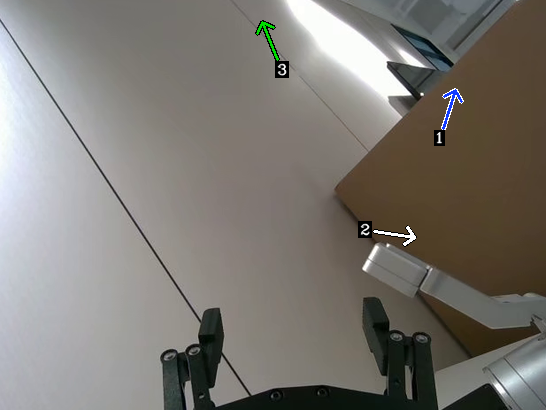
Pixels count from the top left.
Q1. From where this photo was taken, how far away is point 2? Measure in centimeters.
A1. I'd say 87.0 centimeters.

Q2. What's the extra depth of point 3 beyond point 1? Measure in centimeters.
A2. Close to 69.1 centimeters.

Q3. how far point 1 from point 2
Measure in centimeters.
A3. 35.7 centimeters

